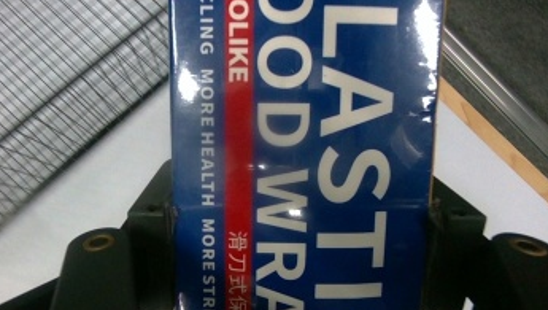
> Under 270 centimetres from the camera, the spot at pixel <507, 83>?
Yes.
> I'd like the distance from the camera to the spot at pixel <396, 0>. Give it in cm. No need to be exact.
7 centimetres.
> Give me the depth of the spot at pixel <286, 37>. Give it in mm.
66 millimetres.
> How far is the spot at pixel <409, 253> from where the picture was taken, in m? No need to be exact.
0.07 metres.
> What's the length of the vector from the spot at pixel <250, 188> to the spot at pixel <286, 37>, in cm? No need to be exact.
3 centimetres.
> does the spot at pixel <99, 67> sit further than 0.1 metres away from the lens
Yes.
